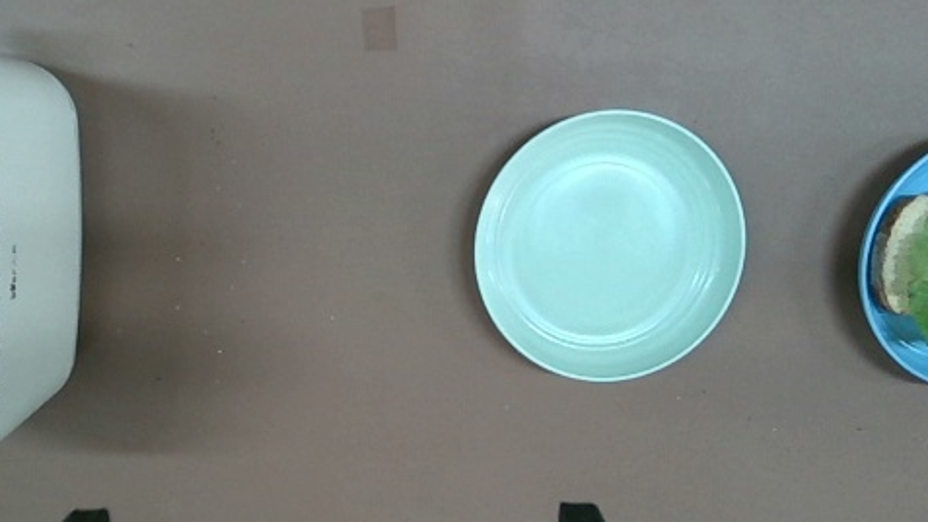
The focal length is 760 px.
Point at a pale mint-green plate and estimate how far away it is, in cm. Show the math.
Pixel: (611, 219)
Edge pixels: (475, 246), (744, 246)
Span in pixels = 744 - 475 = 269 px
Actual span ~ 19.9 cm
Depth = focal length * actual span / span in pixels = 760 * 19.9 / 269 = 56.2 cm
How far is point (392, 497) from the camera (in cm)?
59.0
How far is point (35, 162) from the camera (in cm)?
45.0
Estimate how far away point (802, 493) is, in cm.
60.2
